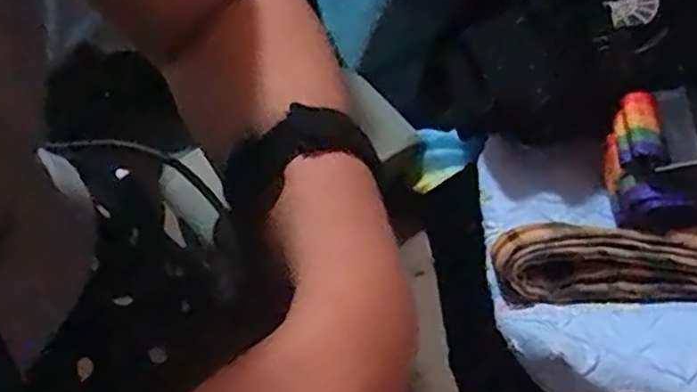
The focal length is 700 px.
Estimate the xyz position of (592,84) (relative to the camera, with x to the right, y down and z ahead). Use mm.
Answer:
(144, -65, 419)

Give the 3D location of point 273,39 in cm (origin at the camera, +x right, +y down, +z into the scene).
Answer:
(-3.2, -6.7, 31.4)

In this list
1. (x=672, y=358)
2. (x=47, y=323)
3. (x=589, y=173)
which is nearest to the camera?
(x=672, y=358)

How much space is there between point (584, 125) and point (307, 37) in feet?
0.62

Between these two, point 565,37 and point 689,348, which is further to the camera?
point 565,37

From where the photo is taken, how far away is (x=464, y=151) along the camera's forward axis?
1.530 feet

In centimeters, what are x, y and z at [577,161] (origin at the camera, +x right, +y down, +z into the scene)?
(13.9, -2.0, 42.7)

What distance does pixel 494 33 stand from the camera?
1.488ft

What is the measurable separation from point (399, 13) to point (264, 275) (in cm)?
24.6

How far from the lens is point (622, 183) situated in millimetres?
357

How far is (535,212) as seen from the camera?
1.291ft

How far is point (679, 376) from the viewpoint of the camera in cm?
26.0

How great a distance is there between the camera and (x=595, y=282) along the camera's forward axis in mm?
316

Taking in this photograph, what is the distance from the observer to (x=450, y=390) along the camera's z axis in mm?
395

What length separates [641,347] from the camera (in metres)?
0.28

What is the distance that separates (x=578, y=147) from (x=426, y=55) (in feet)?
0.40

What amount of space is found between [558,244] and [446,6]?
8.35 inches

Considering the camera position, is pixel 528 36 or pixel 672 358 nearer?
pixel 672 358

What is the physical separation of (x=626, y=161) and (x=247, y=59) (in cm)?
19.5

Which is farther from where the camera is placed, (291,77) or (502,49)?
(502,49)

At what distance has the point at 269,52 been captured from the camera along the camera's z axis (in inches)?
12.20

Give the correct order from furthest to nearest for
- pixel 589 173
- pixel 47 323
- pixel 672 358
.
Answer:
pixel 589 173 > pixel 47 323 > pixel 672 358
